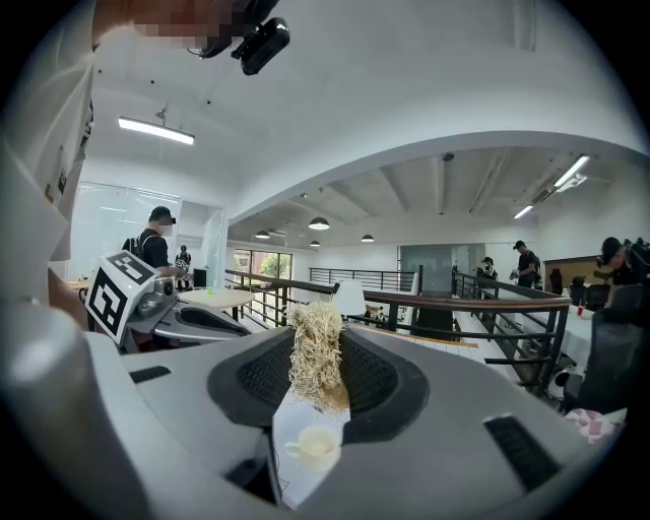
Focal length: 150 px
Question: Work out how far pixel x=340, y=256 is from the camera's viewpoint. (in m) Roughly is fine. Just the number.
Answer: 6.8

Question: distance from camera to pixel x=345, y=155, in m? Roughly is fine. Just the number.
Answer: 1.2

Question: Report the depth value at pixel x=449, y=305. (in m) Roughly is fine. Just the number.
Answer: 0.8

